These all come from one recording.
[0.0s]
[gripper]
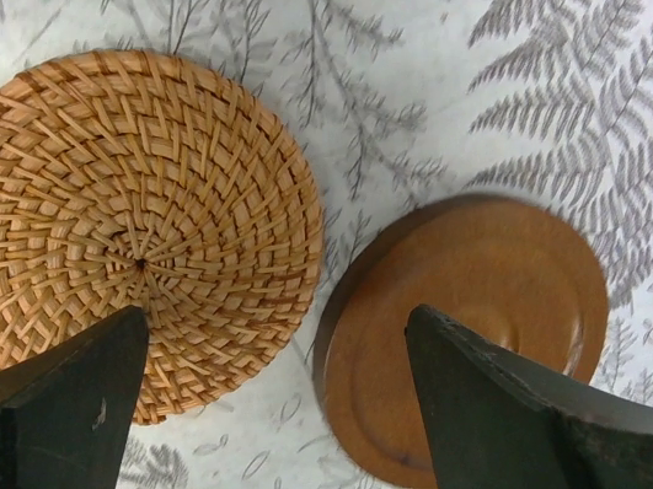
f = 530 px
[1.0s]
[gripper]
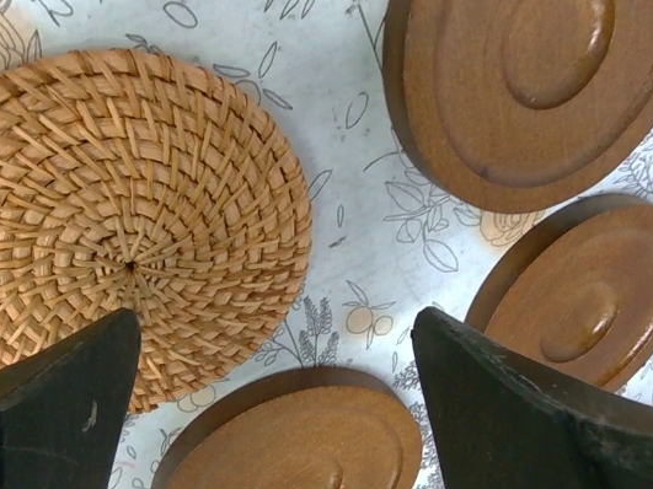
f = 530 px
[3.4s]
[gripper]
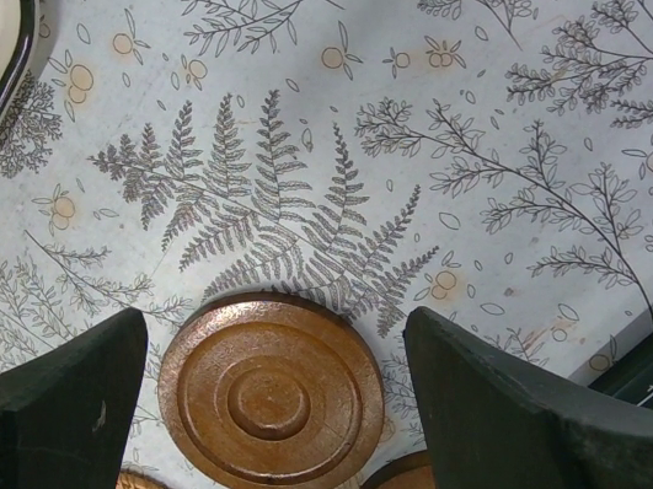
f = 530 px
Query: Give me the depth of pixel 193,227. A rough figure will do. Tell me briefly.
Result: Its depth is about 9 inches.
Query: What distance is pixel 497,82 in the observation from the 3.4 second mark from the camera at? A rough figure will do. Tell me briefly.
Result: 8 inches.
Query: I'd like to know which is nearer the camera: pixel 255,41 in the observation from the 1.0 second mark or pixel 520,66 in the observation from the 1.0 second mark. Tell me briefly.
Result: It's pixel 255,41 in the observation from the 1.0 second mark.
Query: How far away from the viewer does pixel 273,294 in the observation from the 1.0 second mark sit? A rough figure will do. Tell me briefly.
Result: I'd say 7 inches.
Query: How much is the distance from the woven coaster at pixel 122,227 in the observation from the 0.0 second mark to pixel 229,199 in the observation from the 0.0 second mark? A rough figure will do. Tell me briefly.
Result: Best guess: 1 inch.
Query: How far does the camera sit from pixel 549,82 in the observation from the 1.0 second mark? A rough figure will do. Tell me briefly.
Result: Estimated at 7 inches.
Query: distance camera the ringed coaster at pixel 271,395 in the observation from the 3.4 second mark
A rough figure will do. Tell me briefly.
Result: Estimated at 10 inches.
